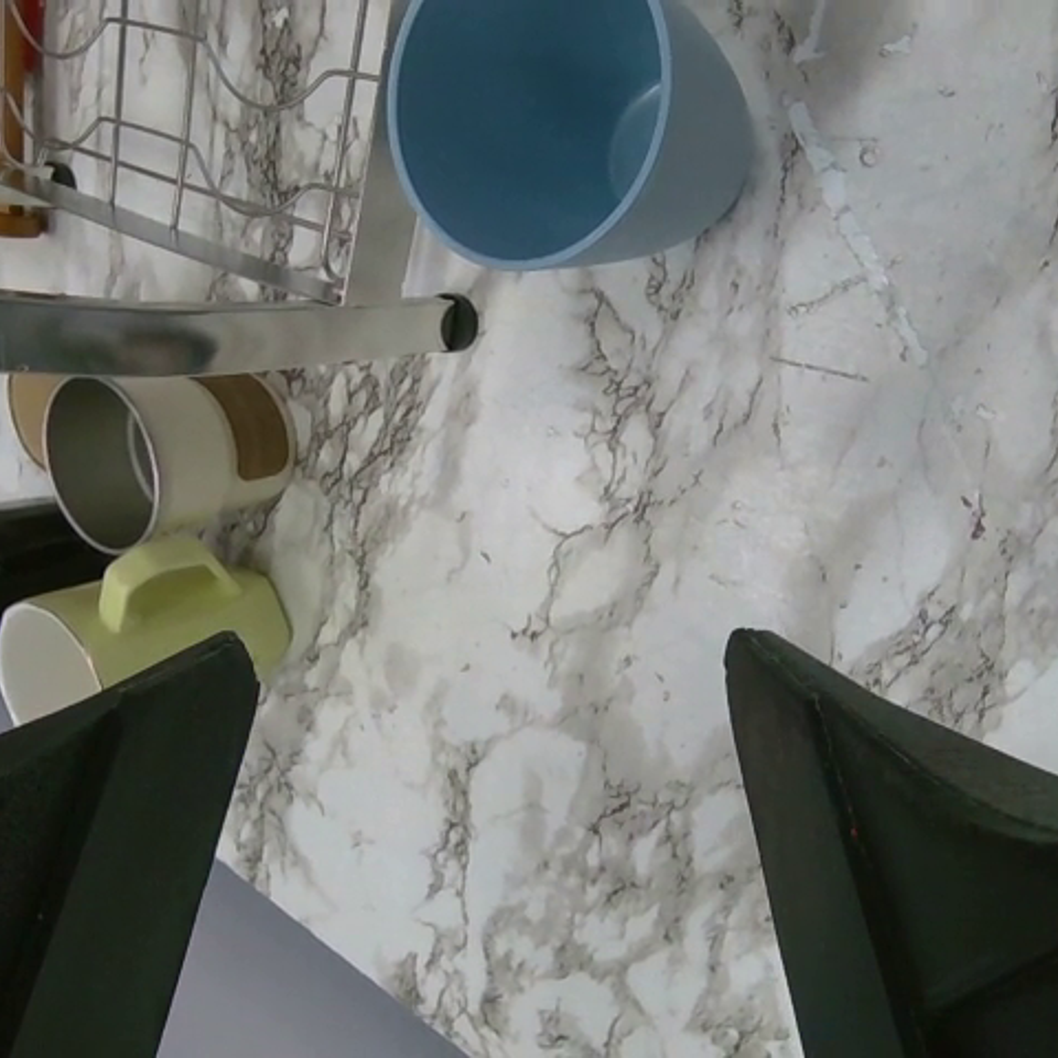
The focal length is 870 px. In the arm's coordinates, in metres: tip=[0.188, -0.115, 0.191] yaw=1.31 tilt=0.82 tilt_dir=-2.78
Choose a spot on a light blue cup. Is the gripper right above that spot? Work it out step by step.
Light blue cup: at (545, 122)
Where the gripper would land: (779, 489)
Error right in the picture ≈ -0.066 m
Error up in the picture ≈ 0.115 m
Picture right, in the arm's axes = (cos(yaw), sin(yaw)) = (cos(1.31), sin(1.31)) = (0.258, 0.966)
Picture up, in the arm's axes = (-sin(yaw), cos(yaw)) = (-0.966, 0.258)
Move = error right × picture right + error up × picture up = -0.066 × (0.258, 0.966) + 0.115 × (-0.966, 0.258) = (-0.128, -0.034) m
Goal = tip + move = (0.188, -0.115) + (-0.128, -0.034) = (0.060, -0.149) m
Distance to move = √((-0.128)² + (-0.034)²) = 0.132 m
Lined up (within 0.02 m)? 0.132 ≥ 0.02, so no
